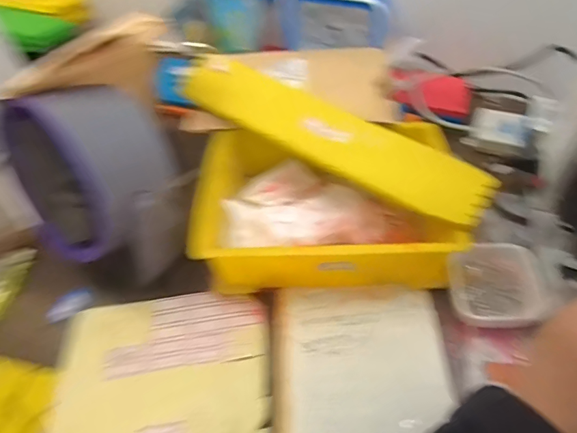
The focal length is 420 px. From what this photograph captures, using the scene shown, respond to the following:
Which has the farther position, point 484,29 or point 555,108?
point 484,29

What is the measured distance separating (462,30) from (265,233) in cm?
37.9

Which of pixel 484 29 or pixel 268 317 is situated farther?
pixel 484 29

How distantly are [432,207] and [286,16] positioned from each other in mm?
360

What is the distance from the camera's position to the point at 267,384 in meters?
0.37

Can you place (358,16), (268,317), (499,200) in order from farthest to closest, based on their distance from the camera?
1. (358,16)
2. (499,200)
3. (268,317)

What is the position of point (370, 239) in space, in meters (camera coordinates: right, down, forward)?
(0.088, 0.024, 0.436)

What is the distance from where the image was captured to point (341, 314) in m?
0.40

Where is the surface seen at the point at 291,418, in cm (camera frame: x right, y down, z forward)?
(0.4, 16.2, 34.3)

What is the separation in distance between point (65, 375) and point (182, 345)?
0.302 feet

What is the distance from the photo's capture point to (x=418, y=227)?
1.384 feet

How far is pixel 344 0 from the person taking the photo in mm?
526

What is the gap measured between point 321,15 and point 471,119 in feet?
0.80

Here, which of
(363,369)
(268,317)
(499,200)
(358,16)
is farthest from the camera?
(358,16)

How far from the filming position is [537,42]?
0.44 m

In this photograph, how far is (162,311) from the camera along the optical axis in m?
0.42

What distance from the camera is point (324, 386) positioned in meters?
0.36

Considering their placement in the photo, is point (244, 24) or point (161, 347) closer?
point (161, 347)

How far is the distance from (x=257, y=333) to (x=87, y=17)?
584 millimetres

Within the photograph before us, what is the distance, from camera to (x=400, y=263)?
41.9cm

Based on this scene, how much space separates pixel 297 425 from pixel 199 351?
0.11 metres

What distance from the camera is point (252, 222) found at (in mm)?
416

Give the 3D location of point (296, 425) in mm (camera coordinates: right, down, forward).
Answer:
(8, 166, 338)
